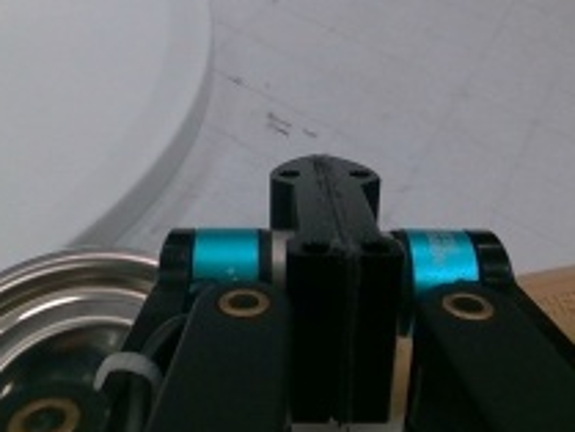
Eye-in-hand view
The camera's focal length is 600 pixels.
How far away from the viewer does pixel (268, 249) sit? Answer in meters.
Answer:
It's roughly 0.078 meters from the lens.
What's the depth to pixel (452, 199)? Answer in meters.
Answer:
I'd say 0.163 meters.
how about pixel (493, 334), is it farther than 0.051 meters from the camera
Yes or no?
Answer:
Yes.
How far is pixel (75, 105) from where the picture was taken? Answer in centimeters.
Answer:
It's about 15.3 centimeters away.
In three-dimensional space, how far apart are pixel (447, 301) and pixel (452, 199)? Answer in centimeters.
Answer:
Around 9.8 centimeters.
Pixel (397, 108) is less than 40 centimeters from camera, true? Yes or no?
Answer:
Yes.
